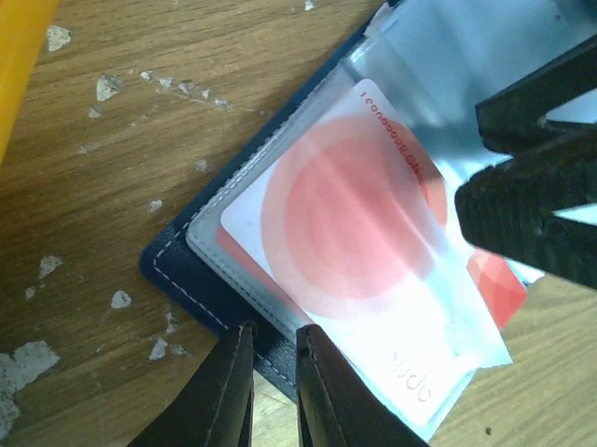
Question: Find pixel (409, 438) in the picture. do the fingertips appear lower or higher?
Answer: higher

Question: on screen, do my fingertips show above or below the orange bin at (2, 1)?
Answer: below

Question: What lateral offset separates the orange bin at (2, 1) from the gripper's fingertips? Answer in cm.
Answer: 4.0 centimetres left

